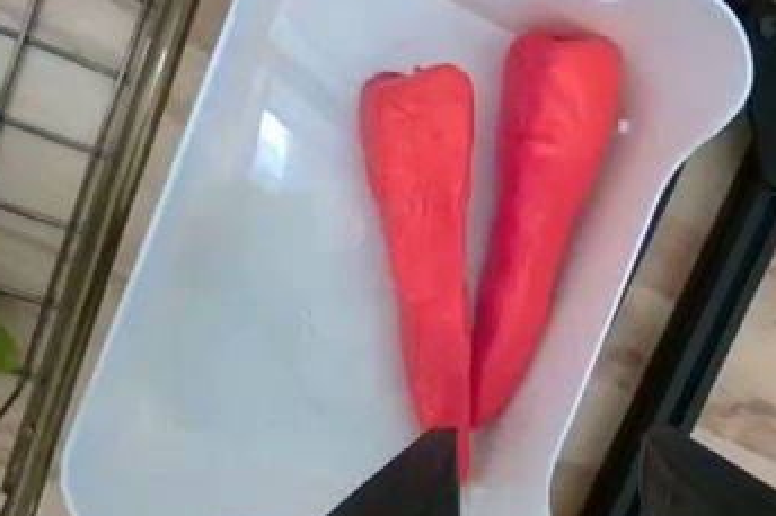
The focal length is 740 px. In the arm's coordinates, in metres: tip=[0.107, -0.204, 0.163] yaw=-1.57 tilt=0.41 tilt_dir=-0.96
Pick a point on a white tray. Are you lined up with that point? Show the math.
White tray: at (240, 379)
Where the gripper would land: (354, 330)
Offset right in the picture ≈ -0.040 m
Offset up in the picture ≈ -0.016 m
Picture right, in the arm's axes = (cos(yaw), sin(yaw)) = (cos(-1.57), sin(-1.57)) = (0.001, -1.000)
Picture up, in the arm's axes = (-sin(yaw), cos(yaw)) = (1.000, 0.001)
Move = offset right · picture right + offset up · picture up = -0.040 · (0.001, -1.000) + (-0.016) · (1.000, 0.001) = (-0.016, 0.040) m
Target = tip + move = (0.107, -0.204) + (-0.016, 0.040) = (0.091, -0.164) m
Distance to move = √((-0.016)² + 0.040²) = 0.043 m
Lined up (within 0.02 m)? 0.043 ≥ 0.02, so no
